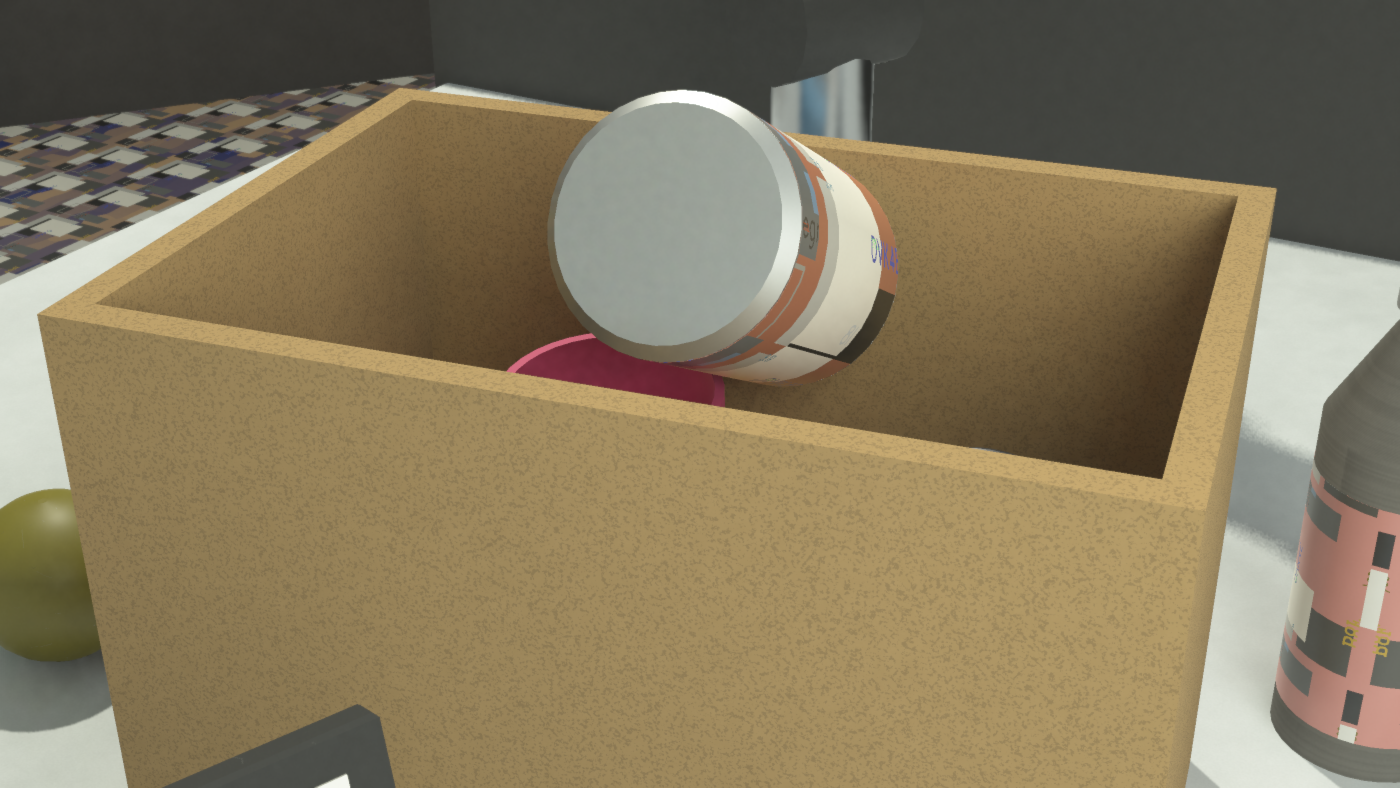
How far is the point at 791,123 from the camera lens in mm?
976

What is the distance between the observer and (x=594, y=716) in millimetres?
474

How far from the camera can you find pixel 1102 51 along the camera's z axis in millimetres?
1091

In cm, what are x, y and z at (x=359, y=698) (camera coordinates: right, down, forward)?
(-9.4, 8.4, 50.1)

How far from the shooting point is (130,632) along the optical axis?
521 millimetres

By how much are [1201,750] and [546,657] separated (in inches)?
11.77

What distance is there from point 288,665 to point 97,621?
0.207ft

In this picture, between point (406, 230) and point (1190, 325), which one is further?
point (406, 230)

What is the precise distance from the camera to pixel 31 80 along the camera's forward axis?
3.75 m

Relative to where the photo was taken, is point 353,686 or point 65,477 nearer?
point 353,686

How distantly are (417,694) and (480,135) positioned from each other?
219 mm

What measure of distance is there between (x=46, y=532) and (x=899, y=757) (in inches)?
14.84

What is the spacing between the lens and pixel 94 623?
27.04 inches

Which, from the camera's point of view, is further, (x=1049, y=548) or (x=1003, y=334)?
(x=1003, y=334)

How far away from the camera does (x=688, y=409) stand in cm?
43.0

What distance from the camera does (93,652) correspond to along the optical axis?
27.67 inches

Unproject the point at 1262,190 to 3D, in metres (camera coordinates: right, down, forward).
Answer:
(0.171, -0.062, 0.553)
